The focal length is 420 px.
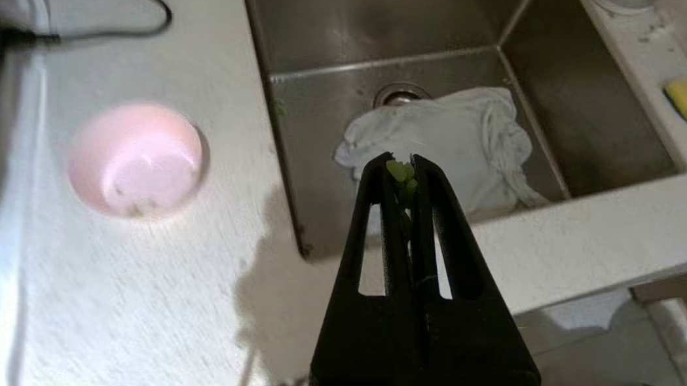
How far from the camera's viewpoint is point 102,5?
0.56 meters

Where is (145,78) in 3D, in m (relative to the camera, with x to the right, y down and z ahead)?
(-0.239, -0.138, 0.518)

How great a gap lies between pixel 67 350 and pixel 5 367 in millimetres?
47

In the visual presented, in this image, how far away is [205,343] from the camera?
39.5 cm

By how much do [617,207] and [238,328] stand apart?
0.45 m

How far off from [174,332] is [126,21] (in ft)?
1.30

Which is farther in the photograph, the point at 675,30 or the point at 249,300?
the point at 675,30

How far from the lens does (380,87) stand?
72.7 centimetres

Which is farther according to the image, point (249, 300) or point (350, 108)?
point (350, 108)

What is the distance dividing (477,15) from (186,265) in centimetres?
59.8

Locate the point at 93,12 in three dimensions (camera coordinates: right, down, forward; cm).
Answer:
(-32.2, -23.4, 55.4)

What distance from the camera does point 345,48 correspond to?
27.34 inches

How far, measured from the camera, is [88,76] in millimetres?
513

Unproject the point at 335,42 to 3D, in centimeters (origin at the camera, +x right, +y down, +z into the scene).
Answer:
(-1.3, -24.4, 68.2)

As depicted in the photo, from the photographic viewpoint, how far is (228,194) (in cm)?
46.2

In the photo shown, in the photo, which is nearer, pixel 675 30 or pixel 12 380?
pixel 12 380

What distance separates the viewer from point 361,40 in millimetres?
690

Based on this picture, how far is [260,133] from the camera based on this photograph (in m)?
0.50

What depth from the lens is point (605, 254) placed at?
1.513 feet

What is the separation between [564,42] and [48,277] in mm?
742

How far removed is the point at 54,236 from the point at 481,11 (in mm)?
676
